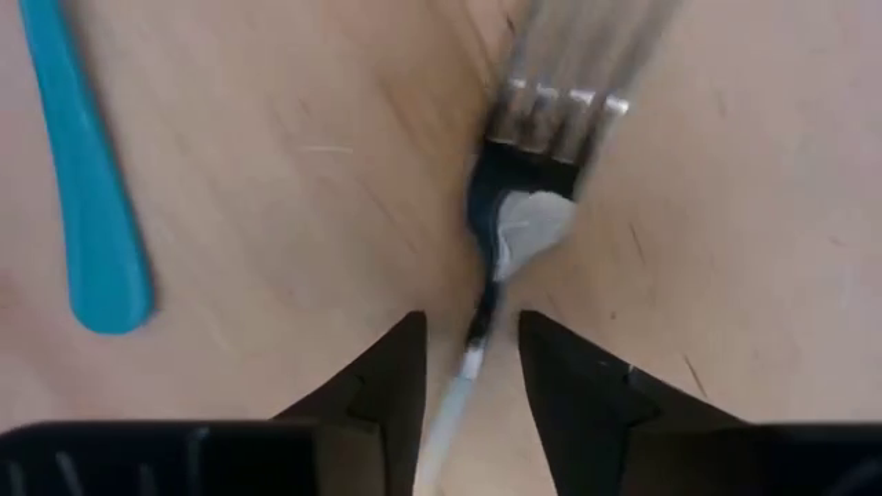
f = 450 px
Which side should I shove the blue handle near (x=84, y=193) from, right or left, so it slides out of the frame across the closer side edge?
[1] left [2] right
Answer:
[2] right
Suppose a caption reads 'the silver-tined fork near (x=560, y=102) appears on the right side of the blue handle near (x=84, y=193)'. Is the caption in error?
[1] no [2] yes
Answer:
[1] no
